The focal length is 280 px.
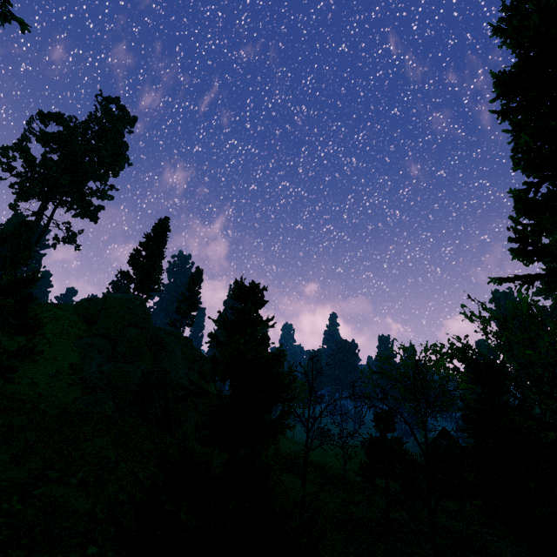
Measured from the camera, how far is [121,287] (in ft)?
239

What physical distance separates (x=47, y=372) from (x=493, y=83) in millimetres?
31956

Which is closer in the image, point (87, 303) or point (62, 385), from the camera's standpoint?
point (62, 385)

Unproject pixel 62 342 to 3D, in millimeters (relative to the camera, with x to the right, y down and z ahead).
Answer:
(-17994, 5322, 23172)

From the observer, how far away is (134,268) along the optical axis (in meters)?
38.2

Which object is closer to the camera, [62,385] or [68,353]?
[62,385]

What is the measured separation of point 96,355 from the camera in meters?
23.2

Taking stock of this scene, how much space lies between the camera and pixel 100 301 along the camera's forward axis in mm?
27406

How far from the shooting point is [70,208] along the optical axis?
4519cm

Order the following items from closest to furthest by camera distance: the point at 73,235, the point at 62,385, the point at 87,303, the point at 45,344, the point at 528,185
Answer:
the point at 528,185 → the point at 62,385 → the point at 45,344 → the point at 87,303 → the point at 73,235

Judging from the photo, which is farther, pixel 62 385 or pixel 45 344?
pixel 45 344

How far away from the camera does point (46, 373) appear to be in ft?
67.1

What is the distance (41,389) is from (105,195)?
37.1 meters

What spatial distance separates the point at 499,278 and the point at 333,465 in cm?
3249

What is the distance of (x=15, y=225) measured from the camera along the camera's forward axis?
28781mm

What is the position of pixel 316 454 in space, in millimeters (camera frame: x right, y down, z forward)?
(5285, 24601, 38875)

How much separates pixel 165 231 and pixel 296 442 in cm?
3980

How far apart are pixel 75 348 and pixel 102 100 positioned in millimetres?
51370

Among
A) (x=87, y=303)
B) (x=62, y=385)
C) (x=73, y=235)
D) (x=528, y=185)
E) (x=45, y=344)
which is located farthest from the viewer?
(x=73, y=235)

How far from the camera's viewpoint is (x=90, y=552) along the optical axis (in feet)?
24.5

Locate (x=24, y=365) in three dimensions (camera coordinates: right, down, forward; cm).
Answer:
(-1835, 633, 2014)

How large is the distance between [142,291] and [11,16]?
2778 centimetres

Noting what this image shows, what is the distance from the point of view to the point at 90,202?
146 ft
